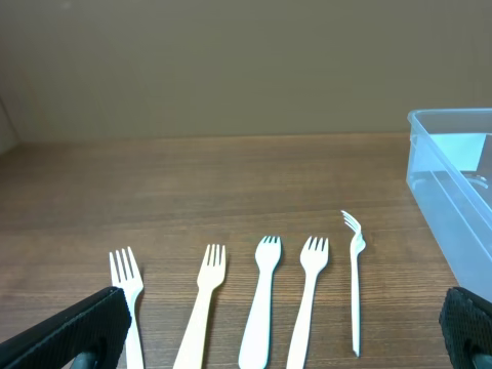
Which way, right or left, would the white fork at (126, 280) travel in the picture if someone kicked it straight away from the thin white utensil at (253, 352)?
left
In a left-right flipped copy of this picture, which side would the thin white utensil at (253, 352) be on relative to the white fork at (126, 280), left or right?
left
If this photo were flipped upside down, would the thin white utensil at (253, 352) appear above the white fork at (126, 280)?
yes
